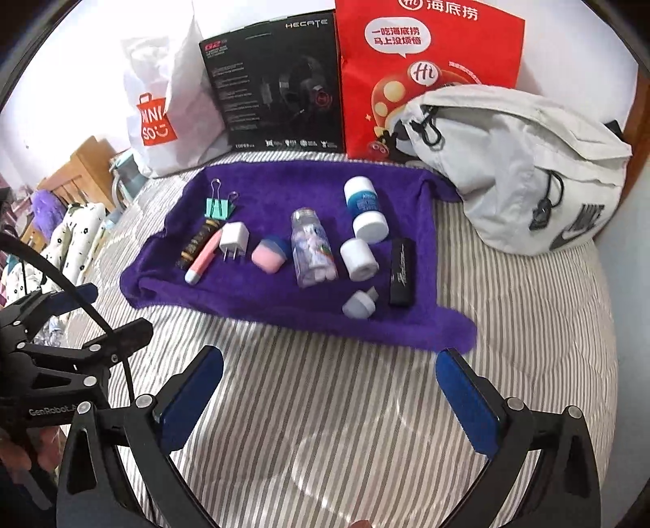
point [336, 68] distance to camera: 243 mm
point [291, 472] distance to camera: 166 mm
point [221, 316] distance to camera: 239 mm
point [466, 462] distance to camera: 151 mm
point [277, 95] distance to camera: 293 mm
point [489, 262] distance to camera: 250 mm
